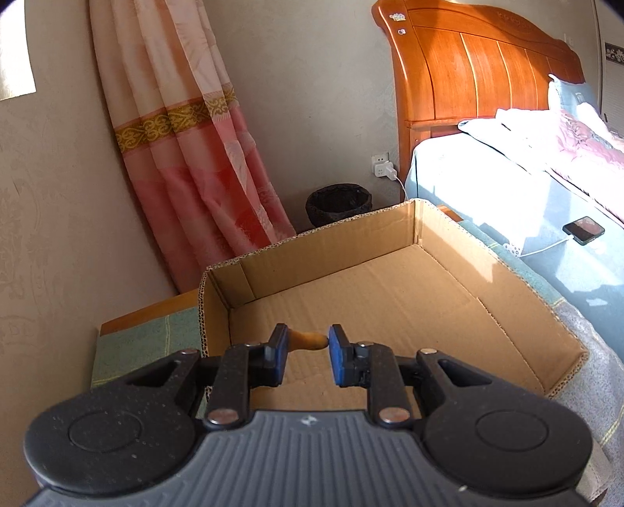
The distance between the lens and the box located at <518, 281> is 7.4 inches.
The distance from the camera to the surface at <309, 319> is 11.1 inches.
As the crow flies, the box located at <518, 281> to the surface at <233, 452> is 9.2 inches.
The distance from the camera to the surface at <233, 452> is 1.9 inches.
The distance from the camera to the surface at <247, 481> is 1.6 inches.
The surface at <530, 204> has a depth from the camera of 22.8 inches.
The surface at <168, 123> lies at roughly 21.5 inches from the camera.
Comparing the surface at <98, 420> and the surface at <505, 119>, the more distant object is the surface at <505, 119>.
